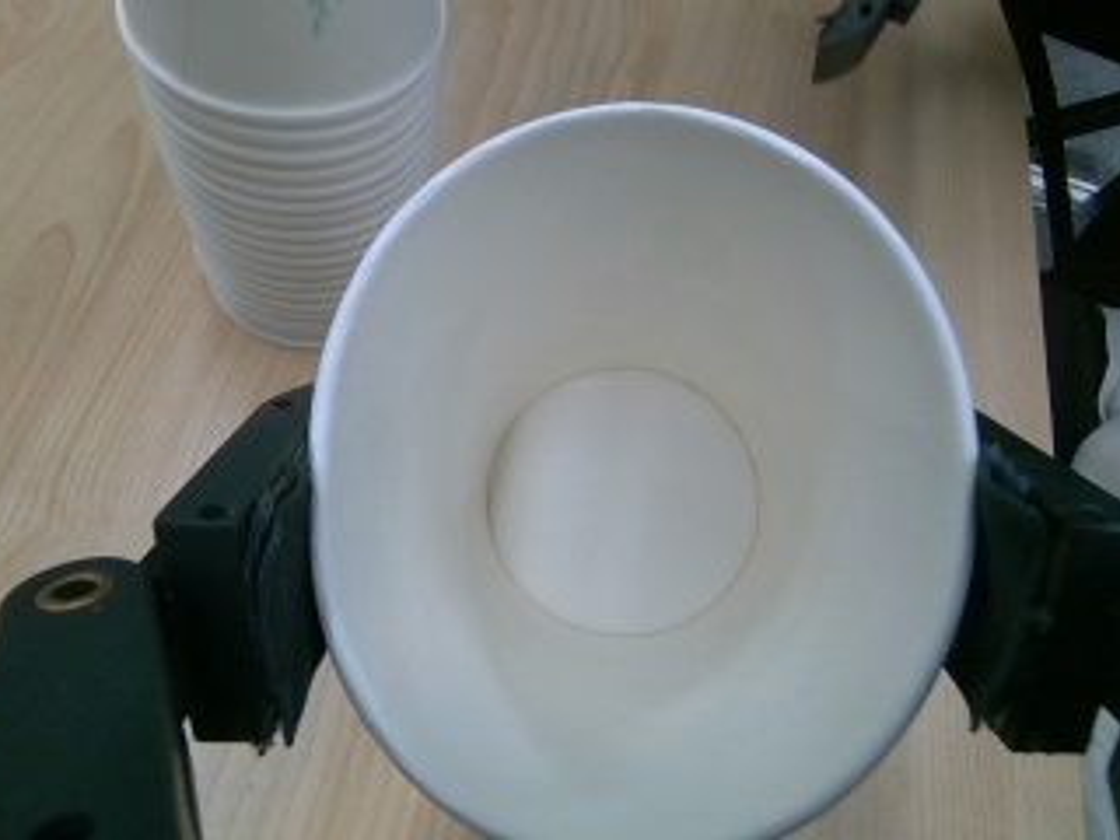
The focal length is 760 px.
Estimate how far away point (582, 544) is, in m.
0.12
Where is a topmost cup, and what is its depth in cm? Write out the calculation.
Position in the image: (274, 61)
Opposite edges: (145, 63), (428, 63)
Apparent size = 428 - 145 = 283 px
Physical size ~ 5.9 cm
Distance from the camera = focal length * physical size / apparent size = 760 * 5.9 / 283 = 15.8 cm
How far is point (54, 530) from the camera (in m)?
0.20
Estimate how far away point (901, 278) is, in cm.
8.1
